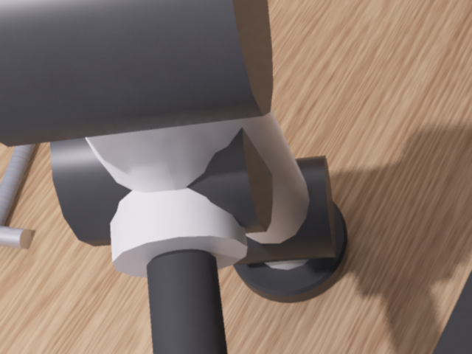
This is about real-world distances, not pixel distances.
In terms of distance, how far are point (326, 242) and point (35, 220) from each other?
1.436 ft

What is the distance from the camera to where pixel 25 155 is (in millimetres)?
929

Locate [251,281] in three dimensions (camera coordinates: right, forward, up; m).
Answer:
(0.018, 0.748, -0.119)

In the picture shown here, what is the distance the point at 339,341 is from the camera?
729 millimetres

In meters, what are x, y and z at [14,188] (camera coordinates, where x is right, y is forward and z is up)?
(-0.307, 0.908, -0.016)

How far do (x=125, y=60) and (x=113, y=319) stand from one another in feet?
2.002

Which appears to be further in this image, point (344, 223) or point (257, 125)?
point (344, 223)

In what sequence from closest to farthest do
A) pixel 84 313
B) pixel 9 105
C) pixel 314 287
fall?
pixel 9 105 → pixel 314 287 → pixel 84 313

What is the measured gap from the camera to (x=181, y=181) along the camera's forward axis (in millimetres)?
369

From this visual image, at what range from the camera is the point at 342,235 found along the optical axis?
75.0 centimetres

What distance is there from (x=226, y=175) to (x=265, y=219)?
5.6cm

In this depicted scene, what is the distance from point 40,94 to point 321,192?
42.4cm

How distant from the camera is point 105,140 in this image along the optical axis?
323 mm

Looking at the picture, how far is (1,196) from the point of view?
896mm

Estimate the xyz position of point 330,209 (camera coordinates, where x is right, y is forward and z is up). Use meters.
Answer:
(0.097, 0.677, -0.034)

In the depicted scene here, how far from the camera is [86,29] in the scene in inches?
9.37

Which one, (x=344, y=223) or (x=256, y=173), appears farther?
(x=344, y=223)

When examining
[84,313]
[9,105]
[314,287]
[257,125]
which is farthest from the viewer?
[84,313]

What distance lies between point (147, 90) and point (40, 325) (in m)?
0.644

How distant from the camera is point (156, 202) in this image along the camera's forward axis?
37.4 cm

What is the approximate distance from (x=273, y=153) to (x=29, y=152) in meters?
0.584

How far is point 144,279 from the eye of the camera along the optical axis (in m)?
0.817
